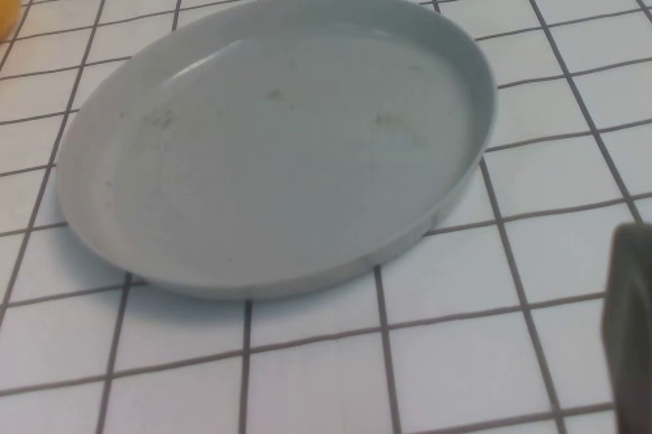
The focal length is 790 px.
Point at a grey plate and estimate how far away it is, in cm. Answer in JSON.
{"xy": [282, 136], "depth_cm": 37.4}
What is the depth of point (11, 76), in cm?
47.0
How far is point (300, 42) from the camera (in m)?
0.431
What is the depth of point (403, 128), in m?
0.361
